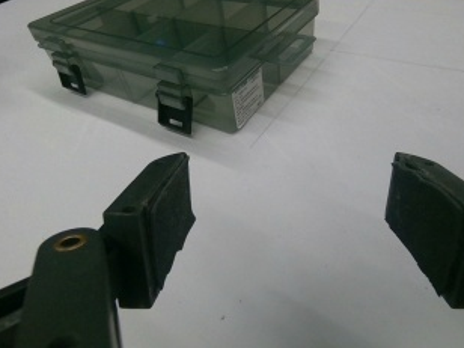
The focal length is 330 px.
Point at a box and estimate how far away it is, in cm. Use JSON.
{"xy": [192, 50], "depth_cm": 20.1}
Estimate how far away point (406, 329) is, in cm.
12.6
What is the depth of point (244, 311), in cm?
13.7
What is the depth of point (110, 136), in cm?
23.0
